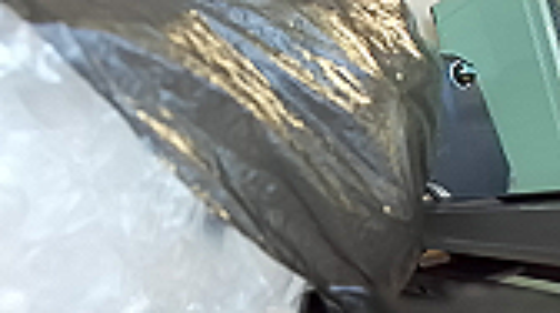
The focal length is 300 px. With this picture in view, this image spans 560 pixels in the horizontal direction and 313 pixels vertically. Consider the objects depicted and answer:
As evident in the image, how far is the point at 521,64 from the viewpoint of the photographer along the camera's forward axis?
0.598 meters

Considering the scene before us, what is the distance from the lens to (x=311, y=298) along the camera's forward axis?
0.143m

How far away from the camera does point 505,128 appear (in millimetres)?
594

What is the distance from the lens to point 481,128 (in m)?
0.586

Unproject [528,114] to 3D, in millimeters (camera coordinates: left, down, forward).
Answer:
(-467, -79, 567)

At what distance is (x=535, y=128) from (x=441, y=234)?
1.647 ft

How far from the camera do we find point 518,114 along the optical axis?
57.7 cm

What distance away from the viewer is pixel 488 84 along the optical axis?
1.979 ft

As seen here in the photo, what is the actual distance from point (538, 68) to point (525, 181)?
227 millimetres

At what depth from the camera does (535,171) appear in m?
0.575

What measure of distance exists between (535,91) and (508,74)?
5.4 centimetres

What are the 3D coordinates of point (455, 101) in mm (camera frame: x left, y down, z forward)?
(-338, -107, 583)

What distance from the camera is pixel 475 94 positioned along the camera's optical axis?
1.980 ft

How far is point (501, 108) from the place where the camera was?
1.950 ft

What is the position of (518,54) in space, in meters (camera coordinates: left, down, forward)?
(-0.489, -0.209, 0.619)
